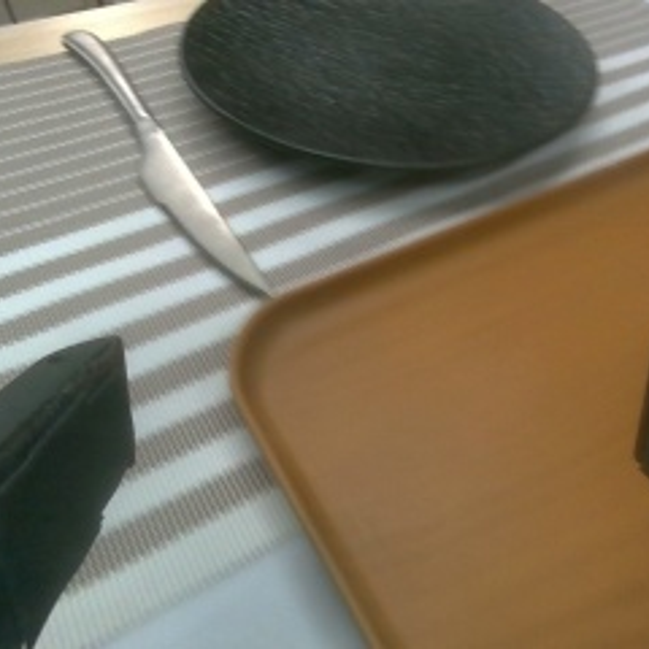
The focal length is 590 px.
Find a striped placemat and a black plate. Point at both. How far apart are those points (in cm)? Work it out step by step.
Striped placemat: at (63, 263), depth ≈ 22.3 cm
Black plate: at (412, 85), depth ≈ 29.7 cm
Offset across the image ≈ 17.4 cm
Depth offset = 29.7 - 22.3 = 7.4 cm
Straight-line distance = √(offset across the image² + depth offset²) = √(17.4² + 7.4²) = 18.9 cm
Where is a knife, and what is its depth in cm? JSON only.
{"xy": [174, 187], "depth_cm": 24.9}
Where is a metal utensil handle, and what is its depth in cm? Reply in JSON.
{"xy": [85, 47], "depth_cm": 31.6}
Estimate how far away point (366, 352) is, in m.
0.200
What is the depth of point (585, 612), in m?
0.154
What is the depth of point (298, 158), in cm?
27.1
